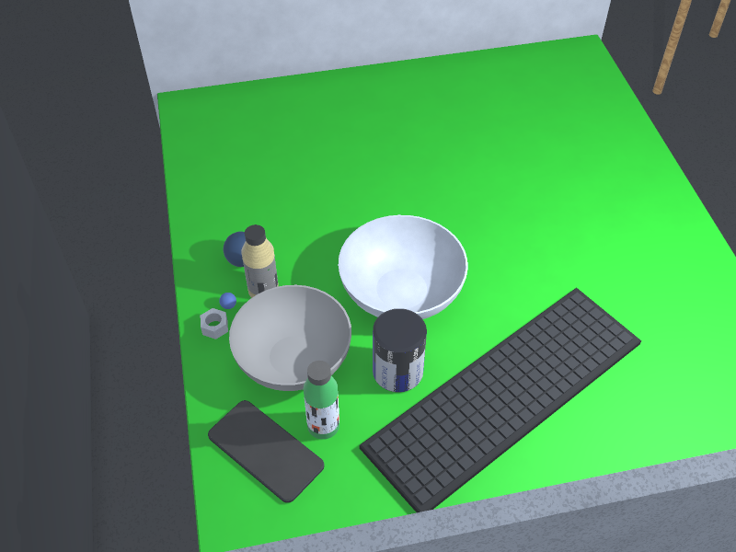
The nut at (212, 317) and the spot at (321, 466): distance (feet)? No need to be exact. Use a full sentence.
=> The distance of the nut at (212, 317) from the spot at (321, 466) is about 1 foot.
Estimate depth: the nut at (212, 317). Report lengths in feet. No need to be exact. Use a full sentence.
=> From the lens, the nut at (212, 317) is about 4 feet away.
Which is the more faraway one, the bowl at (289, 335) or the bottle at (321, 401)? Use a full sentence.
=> Given the bowl at (289, 335) and the bottle at (321, 401), the farther one from the lens is the bowl.
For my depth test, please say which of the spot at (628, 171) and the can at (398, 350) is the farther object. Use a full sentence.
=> Of the spot at (628, 171) and the can at (398, 350), the one with the larger depth is the spot at (628, 171).
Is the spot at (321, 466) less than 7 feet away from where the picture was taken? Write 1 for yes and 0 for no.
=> 1
